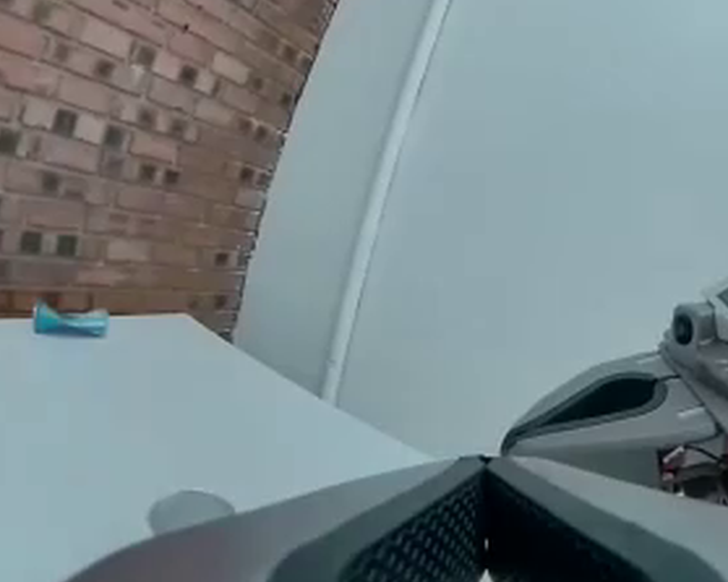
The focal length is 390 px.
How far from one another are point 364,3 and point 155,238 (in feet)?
2.790

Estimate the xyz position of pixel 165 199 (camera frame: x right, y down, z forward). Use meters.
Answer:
(-0.488, -0.212, 0.956)

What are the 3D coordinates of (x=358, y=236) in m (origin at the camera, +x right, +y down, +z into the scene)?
(-0.015, -0.132, 0.966)

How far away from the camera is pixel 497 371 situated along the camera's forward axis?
0.786m

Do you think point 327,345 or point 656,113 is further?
point 327,345

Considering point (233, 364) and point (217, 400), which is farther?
point (233, 364)

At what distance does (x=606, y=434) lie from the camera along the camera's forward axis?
0.519ft

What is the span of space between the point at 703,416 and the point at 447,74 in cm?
92.6

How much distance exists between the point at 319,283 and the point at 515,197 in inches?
21.68

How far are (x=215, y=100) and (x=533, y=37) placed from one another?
782 millimetres

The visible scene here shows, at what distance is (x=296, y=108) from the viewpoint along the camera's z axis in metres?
1.137

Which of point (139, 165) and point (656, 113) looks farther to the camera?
point (139, 165)

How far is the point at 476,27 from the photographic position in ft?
2.662

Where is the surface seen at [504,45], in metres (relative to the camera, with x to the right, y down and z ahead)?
(0.295, -0.571, 0.771)

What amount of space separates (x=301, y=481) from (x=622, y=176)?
765 millimetres

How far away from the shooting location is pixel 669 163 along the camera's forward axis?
576 mm

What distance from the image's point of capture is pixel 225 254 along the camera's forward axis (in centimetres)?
115.1

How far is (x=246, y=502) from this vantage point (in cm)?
46.3

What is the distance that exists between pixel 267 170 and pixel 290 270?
30.0cm

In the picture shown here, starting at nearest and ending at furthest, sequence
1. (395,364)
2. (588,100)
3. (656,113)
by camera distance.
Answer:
(656,113) < (588,100) < (395,364)

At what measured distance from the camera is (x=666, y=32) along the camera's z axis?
558 mm

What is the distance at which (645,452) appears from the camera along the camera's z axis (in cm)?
14.3

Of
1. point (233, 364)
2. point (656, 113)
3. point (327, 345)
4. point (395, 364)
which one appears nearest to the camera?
point (656, 113)
